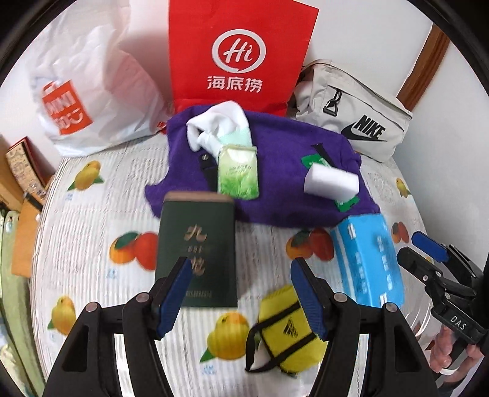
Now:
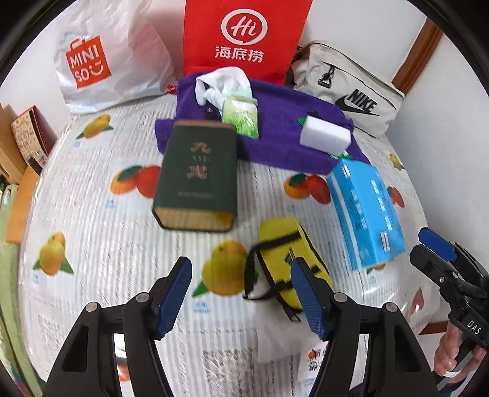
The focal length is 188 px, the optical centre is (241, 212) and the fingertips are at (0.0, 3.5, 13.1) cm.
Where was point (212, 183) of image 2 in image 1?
[211, 275]
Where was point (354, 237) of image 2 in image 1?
[354, 296]
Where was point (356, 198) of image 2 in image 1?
[360, 261]
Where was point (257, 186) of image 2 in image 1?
[258, 252]
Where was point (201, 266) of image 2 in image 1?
[206, 337]
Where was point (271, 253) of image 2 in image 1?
[271, 328]
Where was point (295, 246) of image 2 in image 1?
[294, 316]
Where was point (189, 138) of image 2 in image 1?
[182, 217]
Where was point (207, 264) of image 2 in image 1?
[211, 336]
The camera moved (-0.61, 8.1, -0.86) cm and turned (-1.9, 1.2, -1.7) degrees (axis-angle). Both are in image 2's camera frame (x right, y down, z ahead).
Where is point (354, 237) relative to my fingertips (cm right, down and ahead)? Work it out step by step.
Same point in image 1: (354, 296)
Lens distortion: too large to triangulate
Depth by eye ≈ 22.4 cm
Right of the camera ≈ 15.5 cm
Down from the camera ≈ 3.4 cm
Offset = (right, down, depth) − fingertips = (15.5, 3.4, 22.4) − (0.0, 3.5, 13.1) = (15.5, -0.1, 9.3) cm
Between the fingers? no
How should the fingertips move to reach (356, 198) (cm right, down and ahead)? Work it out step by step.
Same point in image 1: (360, 261)
Lens distortion: too large to triangulate
Depth by eye ≈ 21.7 cm
Right of the camera ≈ 15.5 cm
Down from the camera ≈ -1.9 cm
Offset = (right, down, depth) − fingertips = (15.5, -1.9, 21.7) − (0.0, 3.5, 13.1) = (15.5, -5.4, 8.6) cm
Between the fingers? no
